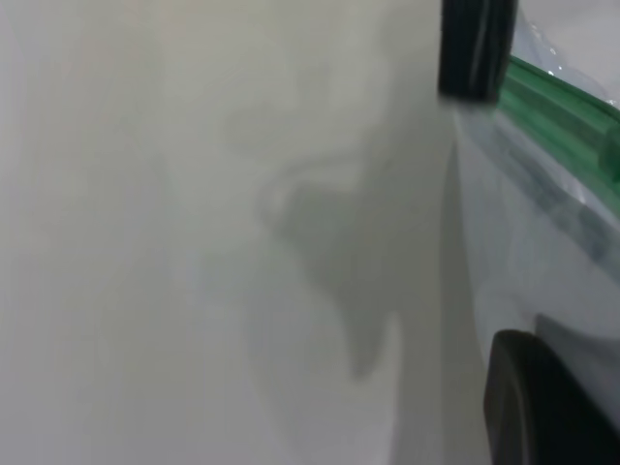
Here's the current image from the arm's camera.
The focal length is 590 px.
Operator: How distant is the spot at pixel (451, 337) from the spot at pixel (355, 424) (inches)?
Robot: Roughly 2.6 inches in a straight line.
Operator: Camera distance of the spot at pixel (206, 313) (inches)?
Robot: About 12.5 inches.
Operator: depth of the spot at pixel (181, 108)
(in inches)
Robot: It's 14.8 inches away.
Operator: Judge whether the spot at pixel (465, 215) lies more than 10 inches away from the camera. Reply YES or NO.
Robot: YES
Operator: From this vantage point, how far off is the spot at pixel (355, 424) (inches)?
Robot: 11.3 inches, roughly.
